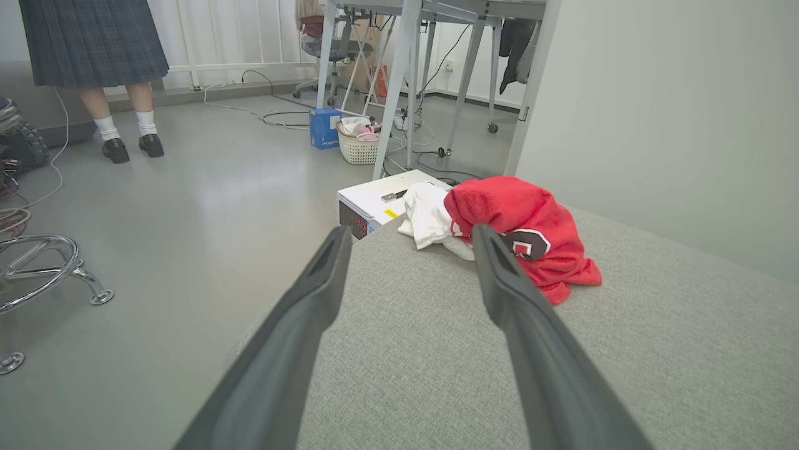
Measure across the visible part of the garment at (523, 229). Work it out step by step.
Physical size ~ 18.2 cm
Endpoints: (459, 185), (600, 282)
Apparent size = sqrt((600 - 459)**2 + (282 - 185)**2) = 171 px
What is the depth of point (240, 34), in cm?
252.2
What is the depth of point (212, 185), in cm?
131.8
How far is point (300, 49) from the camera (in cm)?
289.3
